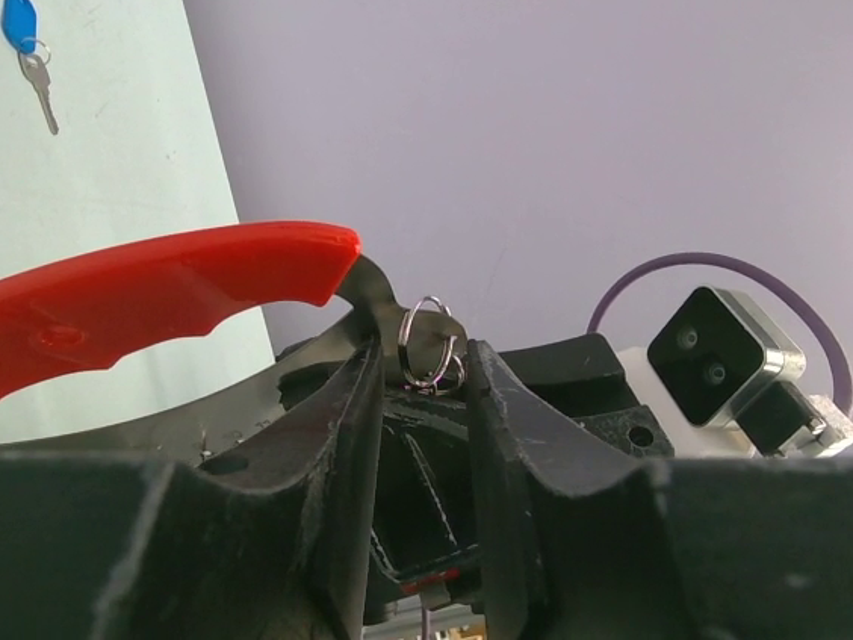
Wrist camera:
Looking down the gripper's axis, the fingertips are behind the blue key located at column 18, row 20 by 28.7 centimeters.
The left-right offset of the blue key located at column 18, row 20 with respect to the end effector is 26.0 centimeters left.
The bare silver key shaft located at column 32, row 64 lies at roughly 38.0 centimeters from the camera.
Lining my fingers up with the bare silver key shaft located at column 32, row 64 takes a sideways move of 25.4 centimeters left.
